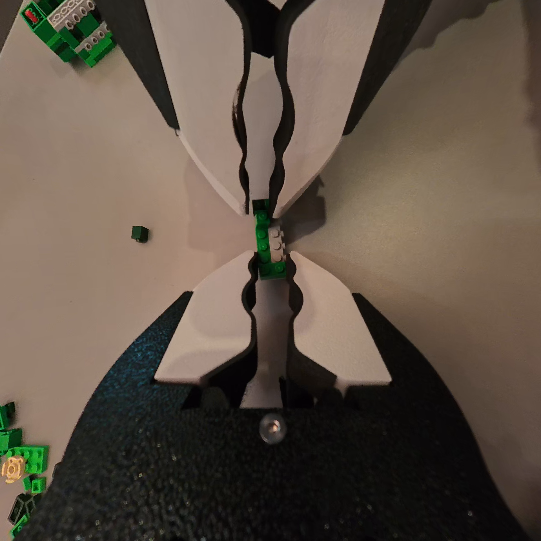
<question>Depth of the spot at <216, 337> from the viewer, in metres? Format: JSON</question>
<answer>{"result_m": 0.075}</answer>
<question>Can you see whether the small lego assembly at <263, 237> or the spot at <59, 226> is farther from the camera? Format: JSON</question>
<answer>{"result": "spot at <59, 226>"}</answer>
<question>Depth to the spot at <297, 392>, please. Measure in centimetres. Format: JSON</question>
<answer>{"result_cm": 13.9}</answer>
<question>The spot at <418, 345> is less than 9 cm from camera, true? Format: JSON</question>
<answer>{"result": false}</answer>
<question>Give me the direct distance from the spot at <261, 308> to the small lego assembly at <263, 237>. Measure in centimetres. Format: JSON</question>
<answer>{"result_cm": 4.7}</answer>
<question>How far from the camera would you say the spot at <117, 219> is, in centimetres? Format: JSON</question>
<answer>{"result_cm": 18.6}</answer>
